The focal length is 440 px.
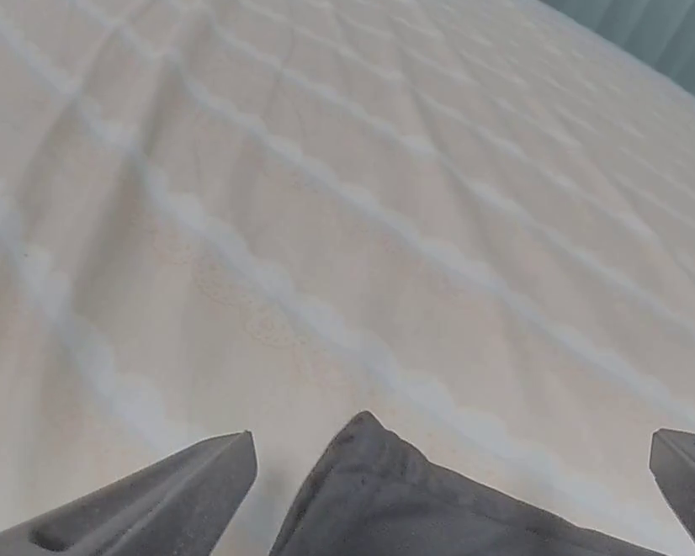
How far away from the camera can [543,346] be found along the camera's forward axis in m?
0.206

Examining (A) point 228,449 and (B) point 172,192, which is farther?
(B) point 172,192

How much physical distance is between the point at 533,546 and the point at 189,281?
170mm

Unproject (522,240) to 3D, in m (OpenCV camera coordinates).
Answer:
(0.107, -0.022, 0.254)

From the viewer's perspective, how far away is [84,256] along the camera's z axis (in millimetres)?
181

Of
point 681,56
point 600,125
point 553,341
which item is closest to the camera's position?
point 553,341

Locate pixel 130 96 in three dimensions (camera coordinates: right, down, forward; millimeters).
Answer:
(-140, -108, 254)

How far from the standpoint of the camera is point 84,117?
234mm

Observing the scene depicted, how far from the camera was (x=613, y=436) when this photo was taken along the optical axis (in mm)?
178

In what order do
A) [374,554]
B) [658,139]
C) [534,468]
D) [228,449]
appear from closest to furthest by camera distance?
[228,449] < [374,554] < [534,468] < [658,139]

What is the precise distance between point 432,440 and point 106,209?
6.96 inches

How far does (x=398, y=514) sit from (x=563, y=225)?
223mm

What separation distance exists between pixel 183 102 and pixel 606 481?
0.313 metres

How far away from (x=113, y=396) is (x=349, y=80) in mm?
281

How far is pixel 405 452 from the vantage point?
0.504ft

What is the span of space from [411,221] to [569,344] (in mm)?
110

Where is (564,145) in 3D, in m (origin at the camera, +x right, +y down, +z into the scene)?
(0.197, -0.121, 0.356)

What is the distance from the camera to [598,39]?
0.760 meters

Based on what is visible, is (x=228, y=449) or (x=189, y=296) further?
(x=189, y=296)

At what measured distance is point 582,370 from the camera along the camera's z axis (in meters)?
0.201

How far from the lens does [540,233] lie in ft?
0.866

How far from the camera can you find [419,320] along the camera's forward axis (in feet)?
0.663

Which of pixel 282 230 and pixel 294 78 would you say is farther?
pixel 294 78
